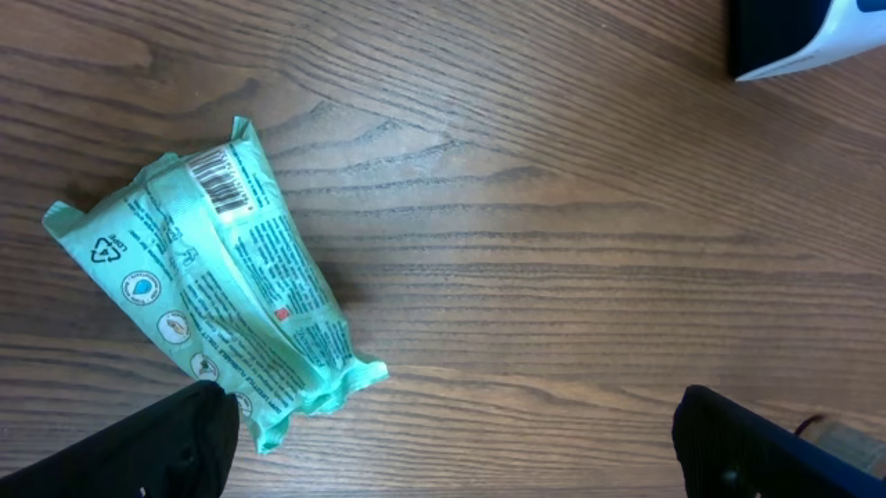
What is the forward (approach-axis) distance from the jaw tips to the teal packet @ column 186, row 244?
That'd be 0.078 metres.
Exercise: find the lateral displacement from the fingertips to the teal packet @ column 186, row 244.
Probably 0.094 metres left.
